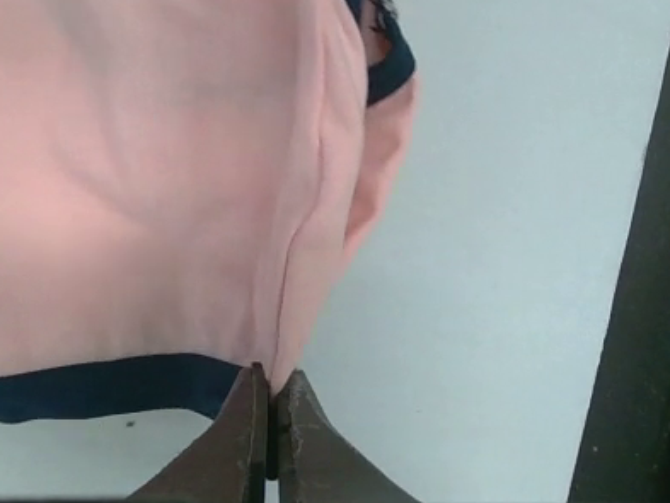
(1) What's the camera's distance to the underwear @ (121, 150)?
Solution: 17.8 cm
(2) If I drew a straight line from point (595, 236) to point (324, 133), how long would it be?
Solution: 8.0 cm
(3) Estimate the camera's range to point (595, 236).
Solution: 18.5 cm
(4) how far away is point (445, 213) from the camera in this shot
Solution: 18.6 cm
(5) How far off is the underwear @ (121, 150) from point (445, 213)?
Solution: 8.9 cm
